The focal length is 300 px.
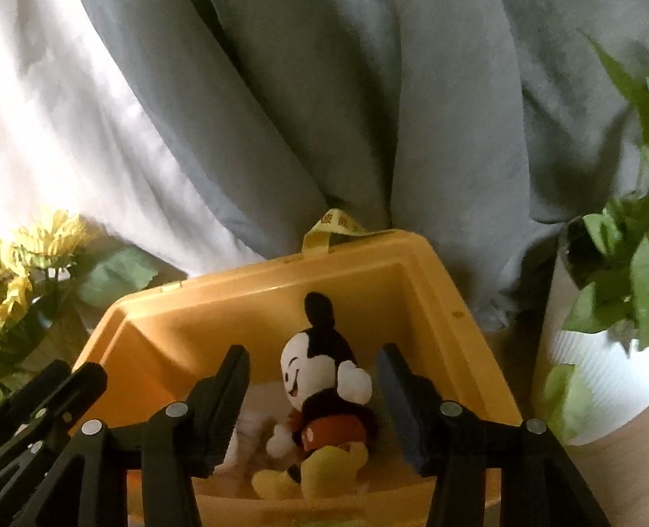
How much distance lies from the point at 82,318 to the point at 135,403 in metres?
0.114

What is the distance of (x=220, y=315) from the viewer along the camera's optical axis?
24.7 cm

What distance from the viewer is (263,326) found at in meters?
0.254

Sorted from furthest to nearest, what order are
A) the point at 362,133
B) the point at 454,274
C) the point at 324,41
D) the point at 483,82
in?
the point at 454,274, the point at 362,133, the point at 324,41, the point at 483,82

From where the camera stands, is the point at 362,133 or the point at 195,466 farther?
the point at 362,133

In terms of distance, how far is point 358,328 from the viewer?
258 millimetres

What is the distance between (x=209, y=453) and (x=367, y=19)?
280 millimetres

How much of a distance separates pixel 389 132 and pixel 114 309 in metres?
0.294

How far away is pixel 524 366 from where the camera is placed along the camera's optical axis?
245mm

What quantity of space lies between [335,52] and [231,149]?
0.105 metres

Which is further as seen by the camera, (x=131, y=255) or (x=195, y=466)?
(x=131, y=255)

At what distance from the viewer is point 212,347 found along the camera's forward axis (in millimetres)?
269

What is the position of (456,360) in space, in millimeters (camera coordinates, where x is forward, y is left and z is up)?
(137, -66, -48)

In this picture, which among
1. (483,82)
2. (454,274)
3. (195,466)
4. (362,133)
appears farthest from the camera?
(454,274)

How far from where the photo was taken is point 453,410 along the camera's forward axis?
7.3cm

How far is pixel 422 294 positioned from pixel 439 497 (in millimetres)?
151

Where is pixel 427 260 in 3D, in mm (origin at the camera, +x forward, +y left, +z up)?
(198, -69, 2)

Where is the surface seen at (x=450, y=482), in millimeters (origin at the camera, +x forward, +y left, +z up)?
(49, -28, -47)

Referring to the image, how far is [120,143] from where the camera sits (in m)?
0.249

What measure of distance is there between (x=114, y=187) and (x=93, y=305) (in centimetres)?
11.9

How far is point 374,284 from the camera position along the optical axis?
0.234 m

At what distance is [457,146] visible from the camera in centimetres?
16.9

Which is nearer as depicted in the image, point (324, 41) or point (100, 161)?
point (324, 41)
